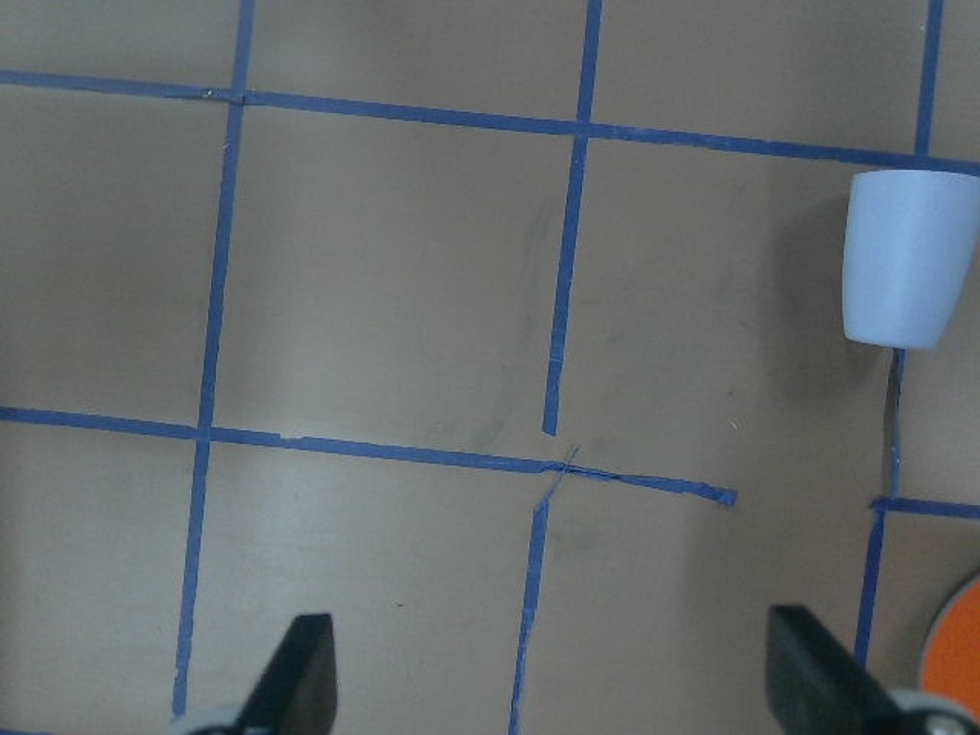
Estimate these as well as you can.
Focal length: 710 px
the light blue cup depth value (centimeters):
43.3
